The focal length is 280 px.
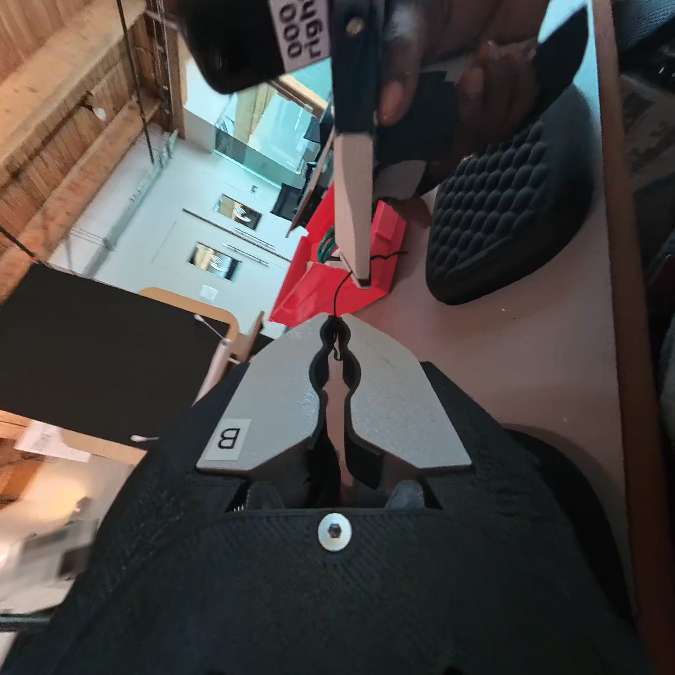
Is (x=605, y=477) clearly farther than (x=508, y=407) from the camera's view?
No

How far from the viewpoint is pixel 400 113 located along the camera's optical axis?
0.386ft

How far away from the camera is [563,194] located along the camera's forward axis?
0.163 m

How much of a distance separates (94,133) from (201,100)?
6.031 feet

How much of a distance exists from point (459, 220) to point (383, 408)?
8.76 inches

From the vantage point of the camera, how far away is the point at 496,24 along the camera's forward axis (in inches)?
5.26

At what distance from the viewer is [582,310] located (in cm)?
14.5

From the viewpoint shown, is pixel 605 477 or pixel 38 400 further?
pixel 38 400

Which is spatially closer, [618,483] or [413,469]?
[413,469]

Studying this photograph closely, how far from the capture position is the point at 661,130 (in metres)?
0.453

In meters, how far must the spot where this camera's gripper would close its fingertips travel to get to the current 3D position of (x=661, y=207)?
0.249

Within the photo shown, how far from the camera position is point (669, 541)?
102 millimetres

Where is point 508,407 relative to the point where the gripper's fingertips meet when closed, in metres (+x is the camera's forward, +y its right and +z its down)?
(0.017, 0.098, 0.050)

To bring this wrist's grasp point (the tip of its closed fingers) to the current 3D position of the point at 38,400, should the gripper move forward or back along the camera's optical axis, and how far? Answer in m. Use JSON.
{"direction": "forward", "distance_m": 0.386}

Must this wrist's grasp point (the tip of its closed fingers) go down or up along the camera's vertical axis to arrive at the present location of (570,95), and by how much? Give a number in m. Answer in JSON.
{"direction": "up", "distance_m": 0.152}

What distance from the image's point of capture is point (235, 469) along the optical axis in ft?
0.208

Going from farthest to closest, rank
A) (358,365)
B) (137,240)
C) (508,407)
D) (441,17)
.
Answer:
1. (137,240)
2. (508,407)
3. (441,17)
4. (358,365)

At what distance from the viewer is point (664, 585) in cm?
9.7

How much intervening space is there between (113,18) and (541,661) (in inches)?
205.45

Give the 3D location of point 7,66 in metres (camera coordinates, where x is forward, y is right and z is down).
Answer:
(2.506, -2.919, -2.397)

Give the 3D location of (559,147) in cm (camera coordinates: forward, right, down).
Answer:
(17.5, 13.7, -11.7)

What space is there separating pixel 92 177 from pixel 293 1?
5.250 m

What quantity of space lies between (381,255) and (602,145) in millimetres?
202

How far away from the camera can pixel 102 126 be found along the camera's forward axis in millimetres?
3885

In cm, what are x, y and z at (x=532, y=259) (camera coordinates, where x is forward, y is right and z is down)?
(17.4, 12.0, -4.8)

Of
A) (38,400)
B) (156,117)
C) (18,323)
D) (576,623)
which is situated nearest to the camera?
(576,623)

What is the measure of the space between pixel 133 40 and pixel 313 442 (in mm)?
6049
